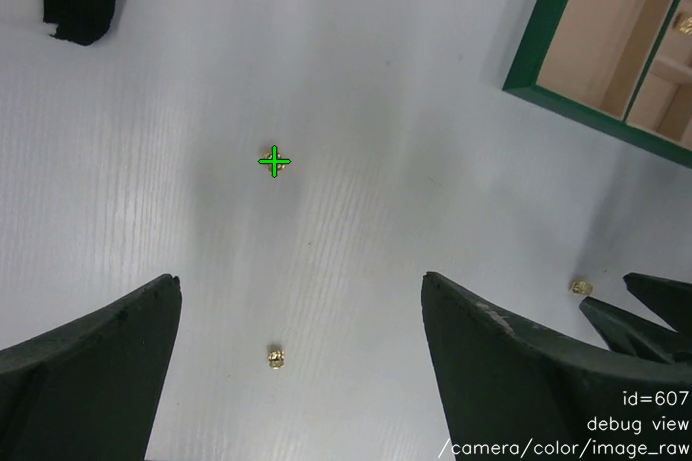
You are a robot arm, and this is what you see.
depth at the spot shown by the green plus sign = 0.229 m
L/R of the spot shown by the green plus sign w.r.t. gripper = left
